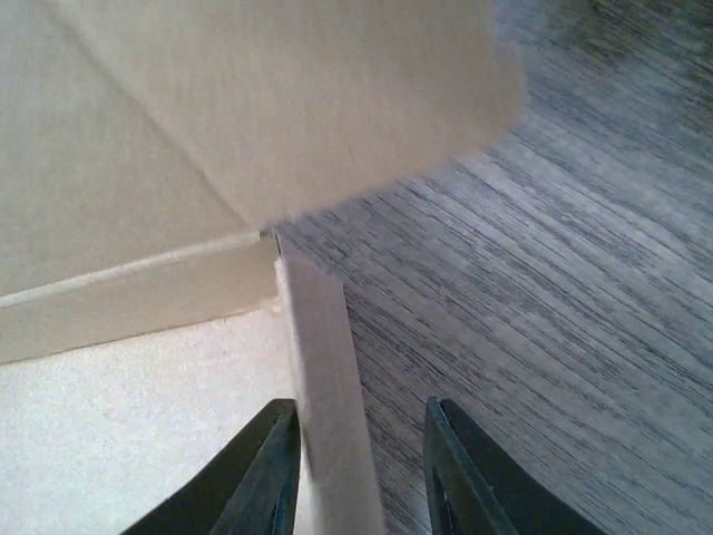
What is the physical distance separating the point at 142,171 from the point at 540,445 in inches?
6.23

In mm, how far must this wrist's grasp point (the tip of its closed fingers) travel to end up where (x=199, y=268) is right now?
51

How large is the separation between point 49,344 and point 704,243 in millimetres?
201

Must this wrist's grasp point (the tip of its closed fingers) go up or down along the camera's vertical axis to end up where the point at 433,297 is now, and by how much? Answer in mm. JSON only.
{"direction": "up", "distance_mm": 26}

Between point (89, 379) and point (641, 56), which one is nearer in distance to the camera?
point (641, 56)

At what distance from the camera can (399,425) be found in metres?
0.127

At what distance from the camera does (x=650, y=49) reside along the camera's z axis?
12.9 cm

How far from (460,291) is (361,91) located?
0.074 meters

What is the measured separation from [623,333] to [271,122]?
0.127 metres

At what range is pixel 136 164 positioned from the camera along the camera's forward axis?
0.519ft

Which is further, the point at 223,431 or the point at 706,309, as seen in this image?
the point at 223,431

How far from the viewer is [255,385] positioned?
137 mm

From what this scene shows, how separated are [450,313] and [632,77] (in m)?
0.089

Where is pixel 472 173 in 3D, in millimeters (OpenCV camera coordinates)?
(36, -29, 134)

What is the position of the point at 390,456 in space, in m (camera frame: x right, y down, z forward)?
(0.011, 0.055, 0.126)

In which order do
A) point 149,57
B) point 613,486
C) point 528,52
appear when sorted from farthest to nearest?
point 149,57
point 528,52
point 613,486

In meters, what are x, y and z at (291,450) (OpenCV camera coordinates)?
(-0.012, 0.035, 0.083)

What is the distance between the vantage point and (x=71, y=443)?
147mm

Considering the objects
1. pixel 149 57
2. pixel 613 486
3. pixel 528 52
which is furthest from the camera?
pixel 149 57

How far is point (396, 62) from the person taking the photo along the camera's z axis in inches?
5.66

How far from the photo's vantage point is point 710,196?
12.0 cm

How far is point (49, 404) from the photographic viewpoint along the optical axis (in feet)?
0.495

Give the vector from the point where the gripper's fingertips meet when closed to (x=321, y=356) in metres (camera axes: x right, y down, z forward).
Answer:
(-0.009, -0.014, 0.004)

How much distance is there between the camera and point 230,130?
152mm

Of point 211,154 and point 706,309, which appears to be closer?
point 706,309

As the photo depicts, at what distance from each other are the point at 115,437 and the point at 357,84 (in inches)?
5.65

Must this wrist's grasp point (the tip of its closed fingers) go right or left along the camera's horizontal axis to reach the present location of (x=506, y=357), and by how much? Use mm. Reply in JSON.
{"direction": "right", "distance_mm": 42}
